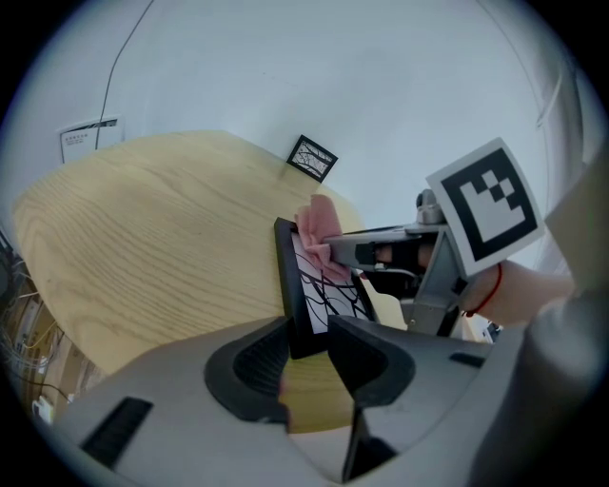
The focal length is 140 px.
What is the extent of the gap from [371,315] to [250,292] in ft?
0.456

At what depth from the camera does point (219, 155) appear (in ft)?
0.804

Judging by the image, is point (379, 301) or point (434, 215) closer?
point (434, 215)

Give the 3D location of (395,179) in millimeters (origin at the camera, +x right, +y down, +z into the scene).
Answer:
(345, -248, 470)

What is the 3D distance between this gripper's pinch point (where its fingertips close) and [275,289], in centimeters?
3.9

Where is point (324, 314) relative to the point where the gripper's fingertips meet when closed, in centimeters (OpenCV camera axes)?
(1.0, 1.3, 1.7)

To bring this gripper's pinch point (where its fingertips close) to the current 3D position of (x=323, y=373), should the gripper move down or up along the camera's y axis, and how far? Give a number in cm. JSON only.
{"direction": "down", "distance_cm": 4.9}

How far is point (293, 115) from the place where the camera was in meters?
0.374

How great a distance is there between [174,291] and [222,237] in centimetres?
6.6

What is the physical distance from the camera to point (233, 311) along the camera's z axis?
0.091 metres

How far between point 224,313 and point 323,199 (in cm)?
15.3

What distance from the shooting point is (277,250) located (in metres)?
0.155

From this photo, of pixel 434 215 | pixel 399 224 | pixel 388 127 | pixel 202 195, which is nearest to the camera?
pixel 434 215

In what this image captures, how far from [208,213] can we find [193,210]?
0.055 feet

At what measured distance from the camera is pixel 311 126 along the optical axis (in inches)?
15.54

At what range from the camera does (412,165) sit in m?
0.425

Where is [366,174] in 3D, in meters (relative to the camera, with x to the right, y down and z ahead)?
(0.227, -0.256, 0.475)

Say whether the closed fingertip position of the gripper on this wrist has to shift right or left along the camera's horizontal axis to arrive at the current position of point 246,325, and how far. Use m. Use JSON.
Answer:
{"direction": "left", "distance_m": 0.043}

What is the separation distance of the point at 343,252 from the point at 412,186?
0.567 meters

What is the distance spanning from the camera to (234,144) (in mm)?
341

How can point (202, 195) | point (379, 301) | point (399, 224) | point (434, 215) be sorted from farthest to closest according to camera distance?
1. point (399, 224)
2. point (379, 301)
3. point (202, 195)
4. point (434, 215)

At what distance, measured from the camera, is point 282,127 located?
400mm

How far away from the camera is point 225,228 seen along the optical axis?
5.43 inches

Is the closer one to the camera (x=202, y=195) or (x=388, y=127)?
(x=202, y=195)

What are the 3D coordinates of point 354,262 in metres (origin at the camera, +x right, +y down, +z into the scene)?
(0.047, 0.018, 0.131)

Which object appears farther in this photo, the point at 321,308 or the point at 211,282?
the point at 321,308

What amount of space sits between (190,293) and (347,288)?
0.155 m
